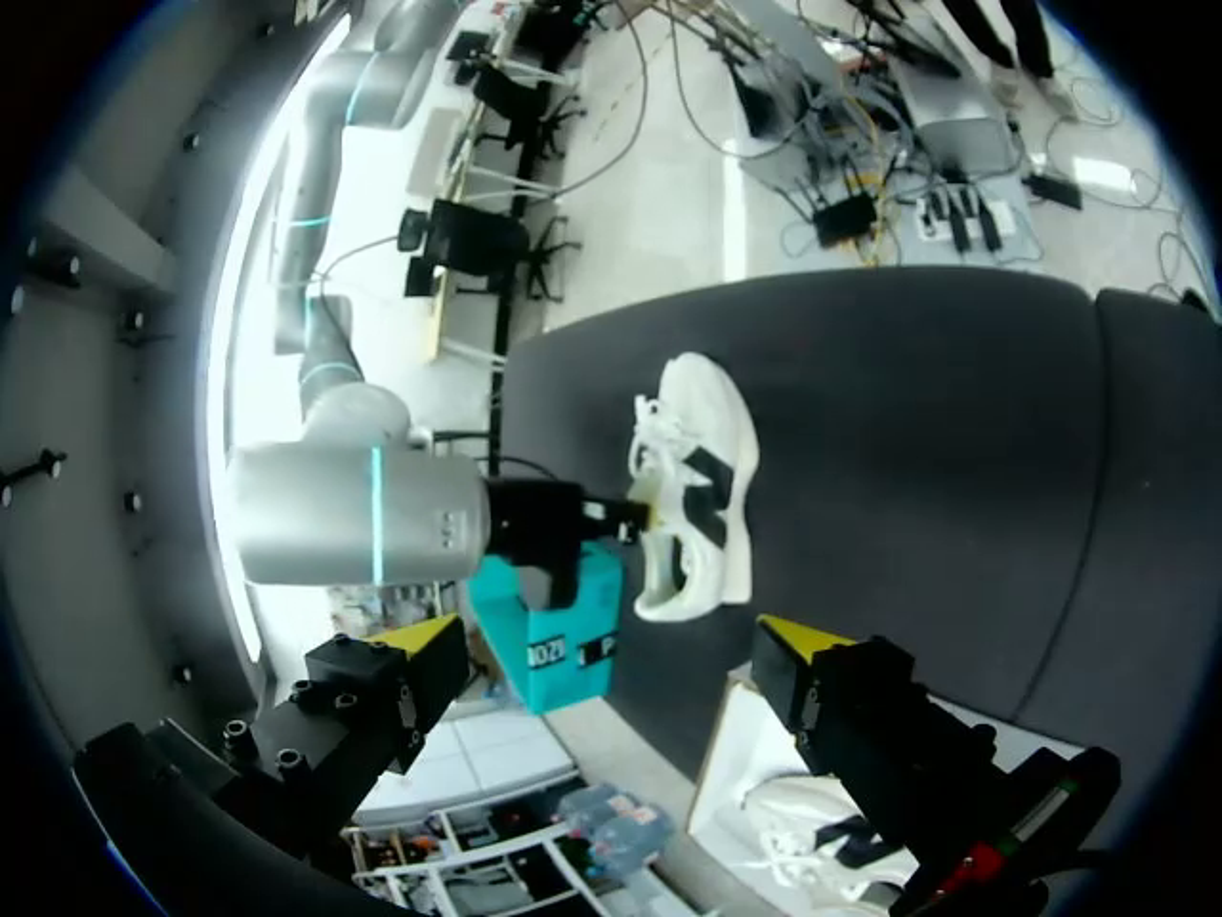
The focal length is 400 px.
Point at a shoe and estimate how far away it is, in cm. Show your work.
Pixel: (694, 457)
Edges: (694, 354), (694, 618)
Apparent size = 618 - 354 = 264 px
Actual size ~ 28.2 cm
Distance = focal length * actual size / apparent size = 400 * 28.2 / 264 = 42.7 cm
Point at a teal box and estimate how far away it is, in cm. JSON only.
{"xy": [554, 654], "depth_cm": 58.6}
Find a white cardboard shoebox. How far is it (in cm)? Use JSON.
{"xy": [753, 749], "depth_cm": 38.1}
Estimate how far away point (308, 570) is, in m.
0.198
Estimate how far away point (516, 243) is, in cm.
213.4
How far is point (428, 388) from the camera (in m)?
2.928
